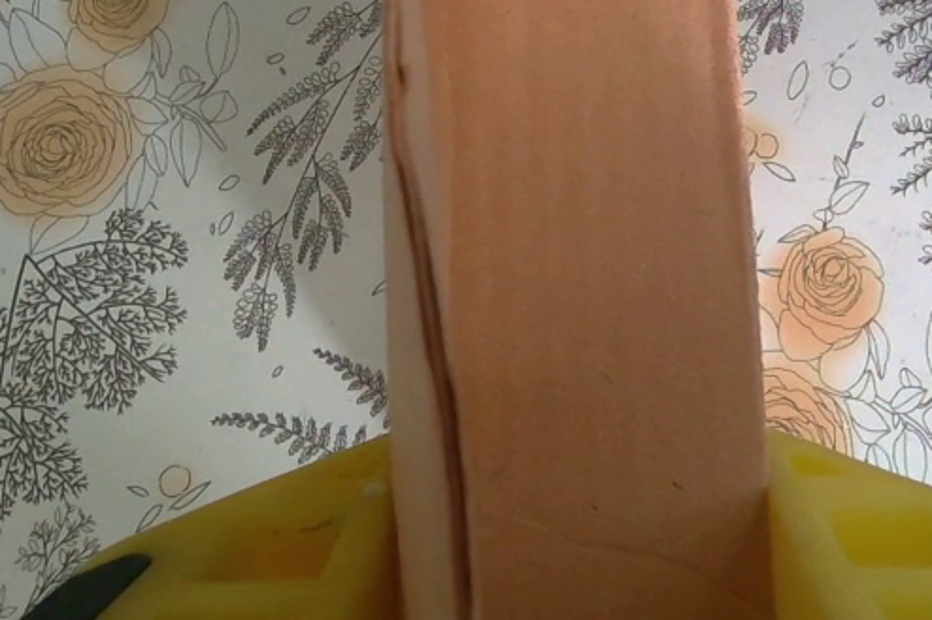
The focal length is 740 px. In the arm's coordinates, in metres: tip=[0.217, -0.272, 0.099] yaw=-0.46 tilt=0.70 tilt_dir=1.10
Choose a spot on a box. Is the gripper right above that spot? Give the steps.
Box: pixel (568, 204)
Going straight down, the gripper lands at: (588, 471)
Error right in the image ≈ -0.002 m
Error up in the image ≈ 0.028 m
Image right, in the arm's axes = (cos(yaw), sin(yaw)) = (cos(-0.46), sin(-0.46)) = (0.896, -0.444)
Image up, in the arm's axes = (-sin(yaw), cos(yaw)) = (0.444, 0.896)
Move = error right × image right + error up × image up = -0.002 × (0.896, -0.444) + 0.028 × (0.444, 0.896) = (0.011, 0.026) m
Target = tip + move = (0.217, -0.272) + (0.011, 0.026) = (0.228, -0.246) m
Length of the move = √(0.011² + 0.026²) = 0.028 m
Lined up (within 0.02 m)? 0.028 ≥ 0.02, so no
